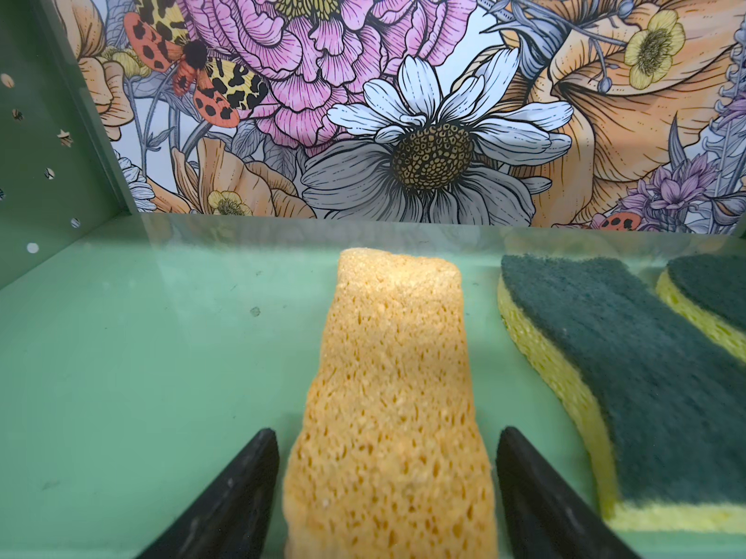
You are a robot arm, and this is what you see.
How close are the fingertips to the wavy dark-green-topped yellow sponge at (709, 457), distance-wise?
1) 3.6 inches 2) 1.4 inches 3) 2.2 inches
1
